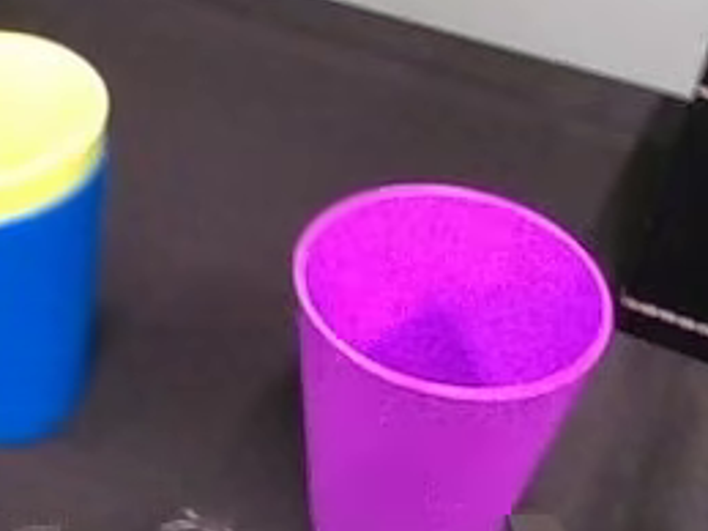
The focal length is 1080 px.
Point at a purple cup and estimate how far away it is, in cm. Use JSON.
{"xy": [452, 310], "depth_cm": 25.7}
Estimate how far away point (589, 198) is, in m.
0.378
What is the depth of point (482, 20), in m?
0.740
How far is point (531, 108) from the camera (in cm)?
42.1
